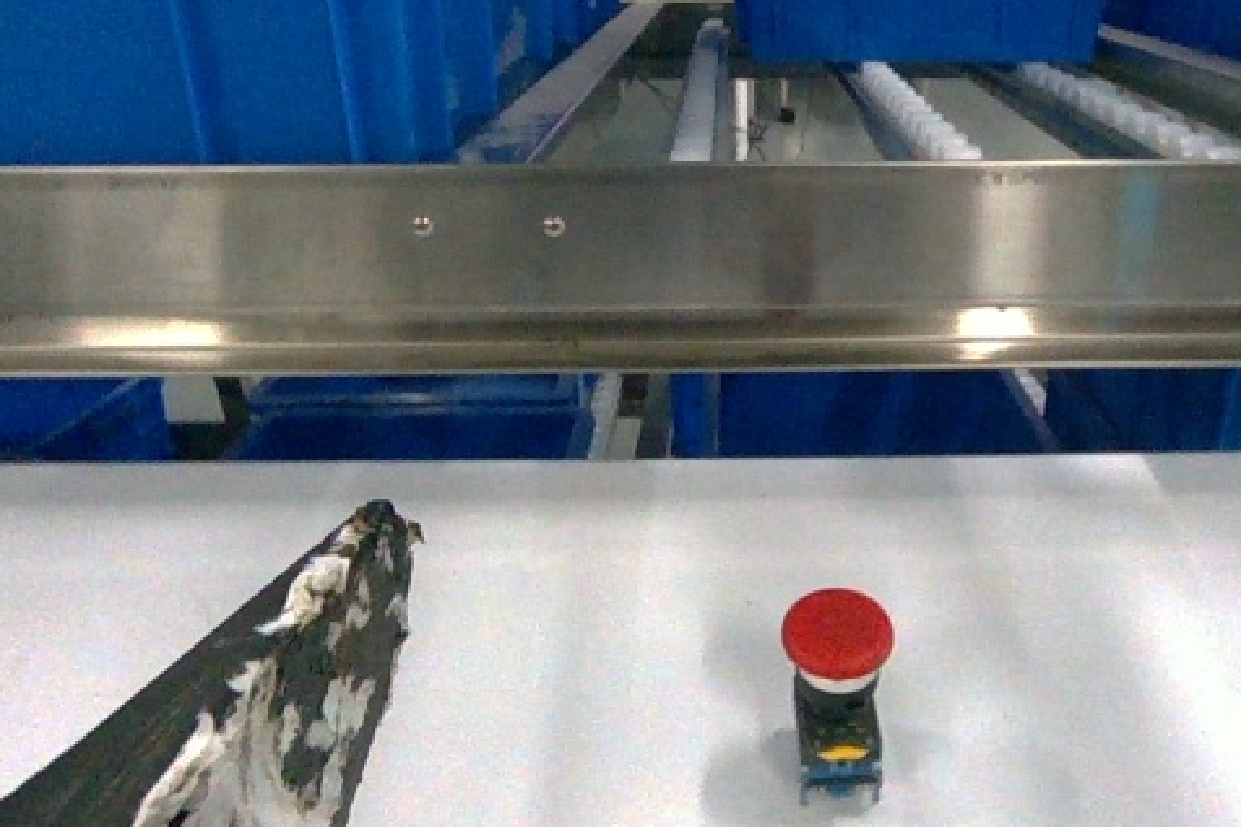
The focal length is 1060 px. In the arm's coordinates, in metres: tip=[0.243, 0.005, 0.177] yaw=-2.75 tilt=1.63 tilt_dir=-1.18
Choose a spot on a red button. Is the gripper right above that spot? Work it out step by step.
Red button: pixel (836, 682)
Going straight down, the gripper lands: below the image
Offset right in the image ≈ 0.021 m
Offset up in the image ≈ 0.171 m
Image right, in the arm's axes = (cos(yaw), sin(yaw)) = (cos(-2.75), sin(-2.75)) = (-0.924, -0.382)
Image up, in the arm's axes = (-sin(yaw), cos(yaw)) = (0.382, -0.924)
Move = offset right * image right + offset up * image up = 0.021 * (-0.924, -0.382) + 0.171 * (0.382, -0.924) = (0.046, -0.166) m
New position = tip + move = (0.243, 0.005) + (0.046, -0.166) = (0.289, -0.161) m
Length of the move = sqrt(0.046^2 + (-0.166)^2) = 0.172 m
Lined up (within 0.02 m)? 0.172 >= 0.02, so no
